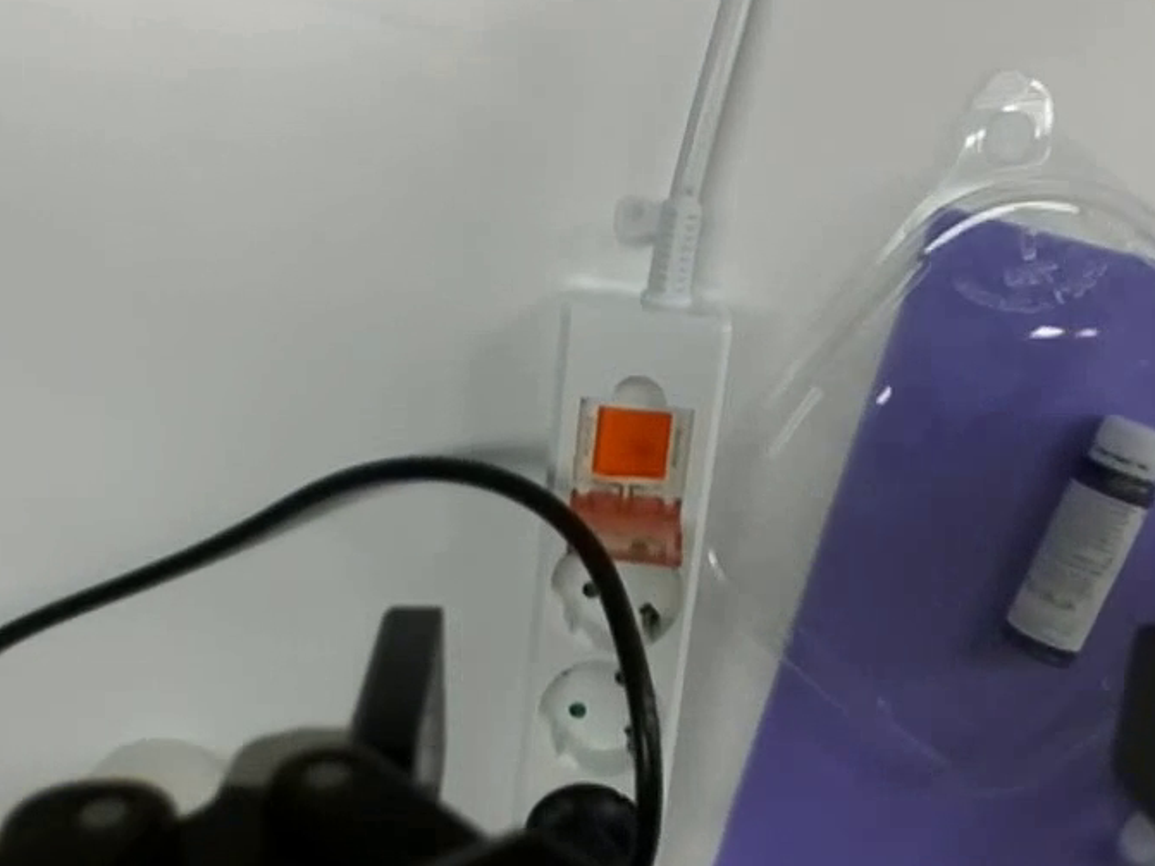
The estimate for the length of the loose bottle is 76 millimetres.
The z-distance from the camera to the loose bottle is 385 millimetres.
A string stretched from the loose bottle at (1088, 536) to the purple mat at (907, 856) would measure 137 millimetres.
